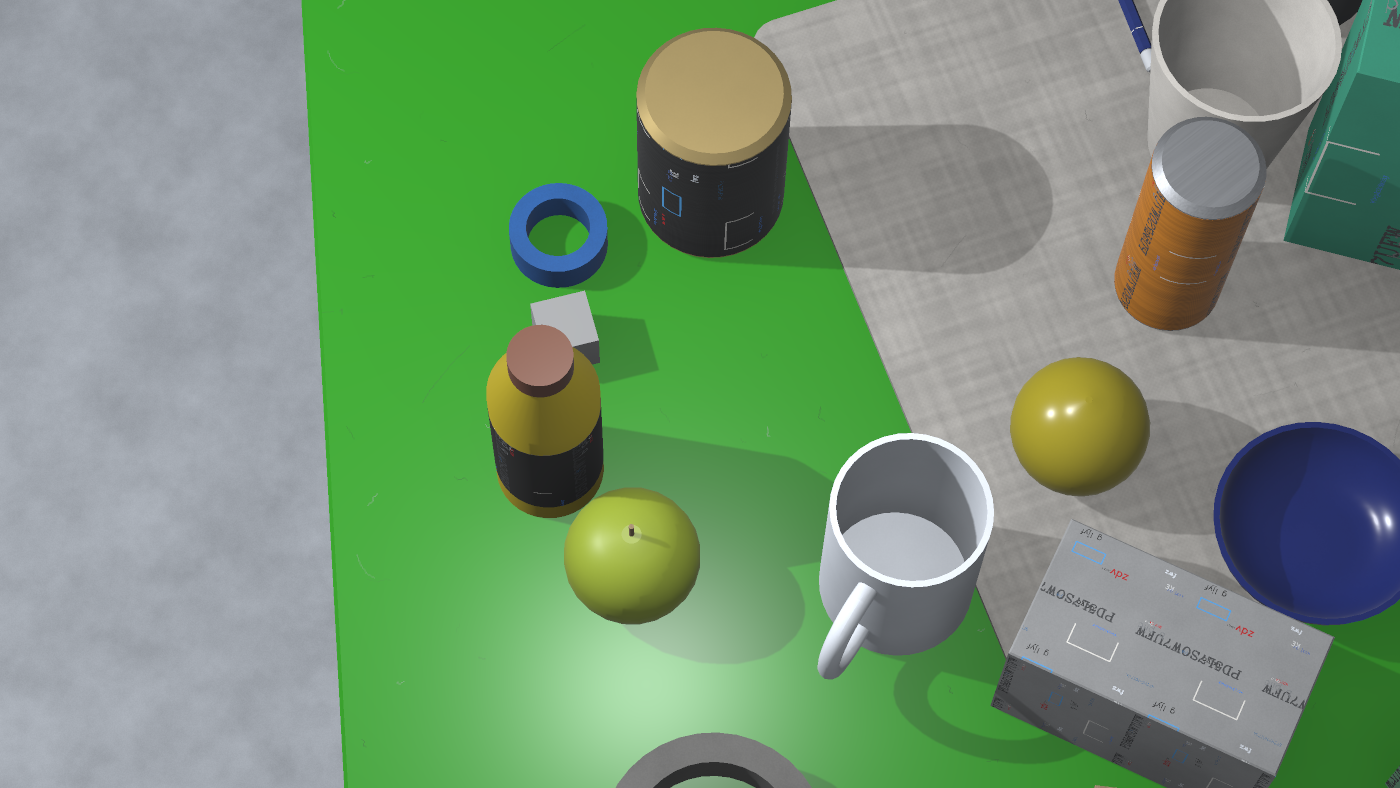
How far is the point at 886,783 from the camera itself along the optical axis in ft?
4.64

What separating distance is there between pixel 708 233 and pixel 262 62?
1.03 meters

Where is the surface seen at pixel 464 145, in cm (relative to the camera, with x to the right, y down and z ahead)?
(-12.0, -12.7, 154.3)

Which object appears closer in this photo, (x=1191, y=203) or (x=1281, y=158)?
(x=1191, y=203)

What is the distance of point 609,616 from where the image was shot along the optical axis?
141.3 cm

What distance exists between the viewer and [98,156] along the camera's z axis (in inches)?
94.72

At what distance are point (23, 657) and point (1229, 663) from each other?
1.16m

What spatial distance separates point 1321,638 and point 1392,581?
0.10 meters

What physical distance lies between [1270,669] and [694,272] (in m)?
0.36

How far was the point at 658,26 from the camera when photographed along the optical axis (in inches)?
61.85

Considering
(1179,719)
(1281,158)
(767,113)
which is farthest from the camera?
(1281,158)

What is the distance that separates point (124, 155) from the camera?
2406mm

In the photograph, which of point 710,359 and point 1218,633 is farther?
point 710,359

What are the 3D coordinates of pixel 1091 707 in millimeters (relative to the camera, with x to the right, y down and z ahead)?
(177, 142, 1364)

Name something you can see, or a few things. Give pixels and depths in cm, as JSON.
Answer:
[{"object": "cup", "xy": [1241, 65], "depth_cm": 153.1}, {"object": "can", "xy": [712, 141], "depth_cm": 142.1}]

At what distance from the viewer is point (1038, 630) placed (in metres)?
1.36

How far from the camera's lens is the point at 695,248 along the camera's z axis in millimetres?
1507

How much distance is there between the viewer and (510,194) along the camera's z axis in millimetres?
1532
